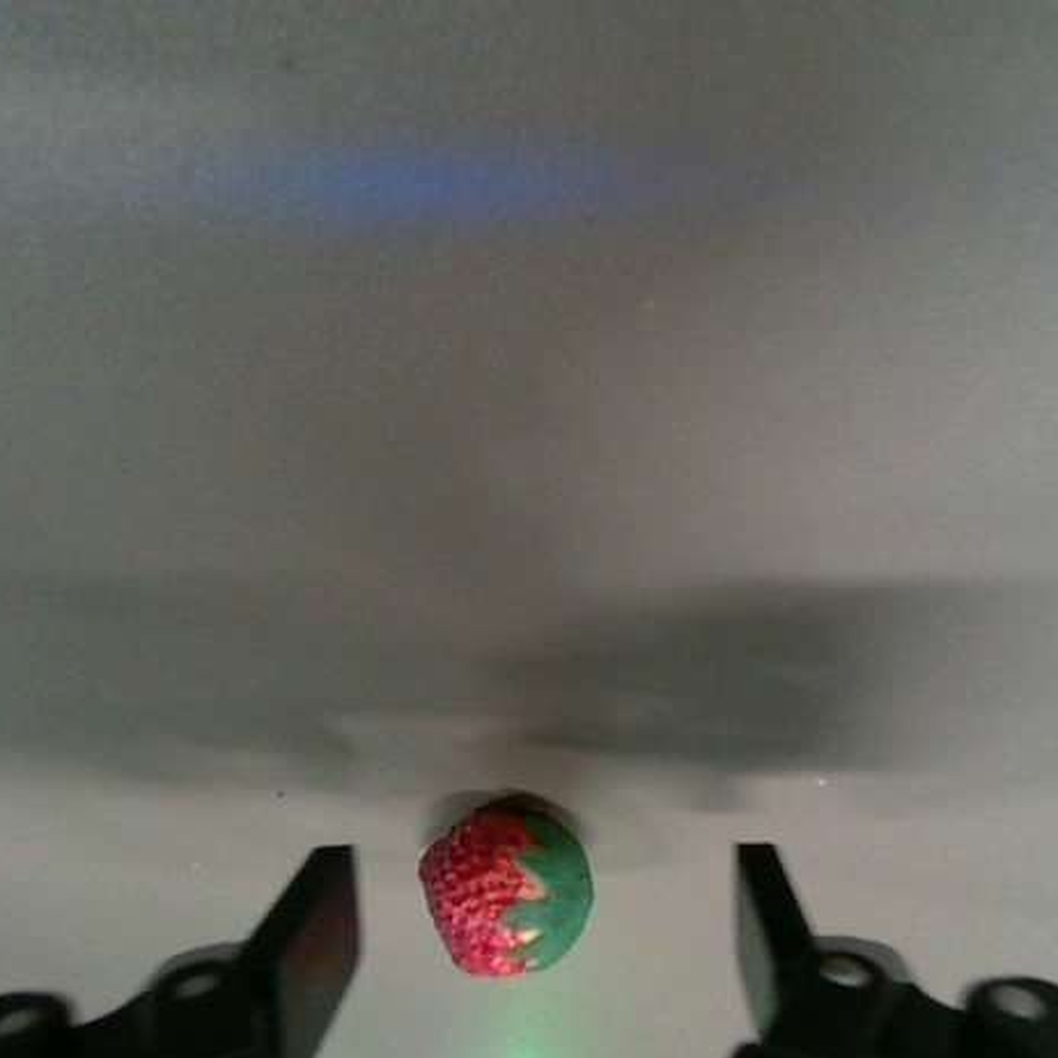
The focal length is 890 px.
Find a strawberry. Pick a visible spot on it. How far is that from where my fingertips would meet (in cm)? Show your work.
Where the fingertips would meet: pixel (546, 877), depth ≈ 16.4 cm
Strawberry: pixel (510, 889), depth ≈ 16.9 cm
Ahead = object depth − fingertip depth = 16.9 − 16.4 = 0.5 cm
Right of the fingertips ≈ -0.7 cm
Down from the fingertips ≈ 0.4 cm
Distance = √(ahead² + right² + down²) = √(0.5² + (-0.7)² + 0.4²) = 0.9 cm
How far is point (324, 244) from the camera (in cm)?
10.5
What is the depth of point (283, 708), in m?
0.168
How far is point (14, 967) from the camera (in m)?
0.270
